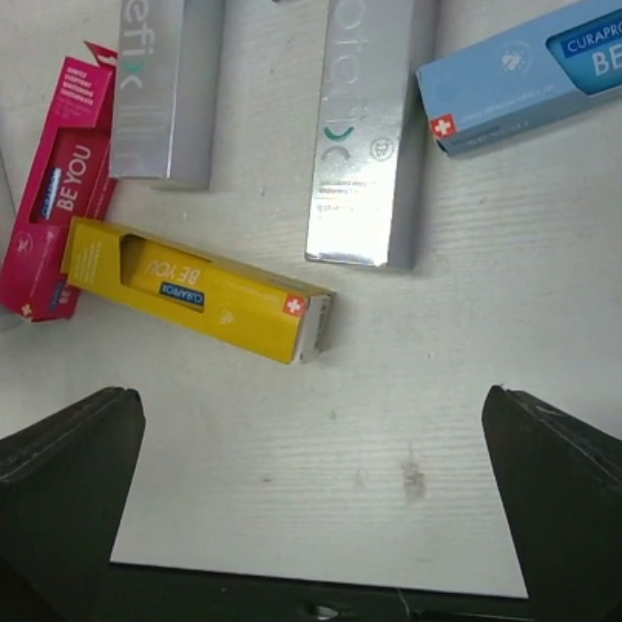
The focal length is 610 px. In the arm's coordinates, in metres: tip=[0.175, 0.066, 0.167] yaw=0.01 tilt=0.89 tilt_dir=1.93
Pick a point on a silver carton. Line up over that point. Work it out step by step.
Silver carton: pixel (371, 141)
Where the gripper would land: (440, 328)
Offset right in the image: about -0.027 m
Offset up in the image: about 0.089 m
Image right, in the arm's axes = (cos(yaw), sin(yaw)) = (cos(0.01), sin(0.01)) = (1.000, 0.010)
Image up, in the arm's axes = (-sin(yaw), cos(yaw)) = (-0.010, 1.000)
Move = offset right * image right + offset up * image up = -0.027 * (1.000, 0.010) + 0.089 * (-0.010, 1.000) = (-0.028, 0.089) m
New position = tip + move = (0.175, 0.066) + (-0.028, 0.089) = (0.147, 0.155) m
Distance to move = sqrt((-0.028)^2 + 0.089^2) = 0.093 m
Lined up already (within 0.02 m)? 0.093 >= 0.02, so no
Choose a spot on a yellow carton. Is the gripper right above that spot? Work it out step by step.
Yellow carton: pixel (267, 314)
Where the gripper would land: (440, 328)
Offset right in the image: about -0.080 m
Offset up in the image: about 0.008 m
Image right, in the arm's axes = (cos(yaw), sin(yaw)) = (cos(0.01), sin(0.01)) = (1.000, 0.010)
Image up, in the arm's axes = (-sin(yaw), cos(yaw)) = (-0.010, 1.000)
Move = offset right * image right + offset up * image up = -0.080 * (1.000, 0.010) + 0.008 * (-0.010, 1.000) = (-0.080, 0.007) m
New position = tip + move = (0.175, 0.066) + (-0.080, 0.007) = (0.095, 0.073) m
Distance to move = sqrt((-0.080)^2 + 0.007^2) = 0.080 m
Lined up (within 0.02 m)? 0.080 >= 0.02, so no
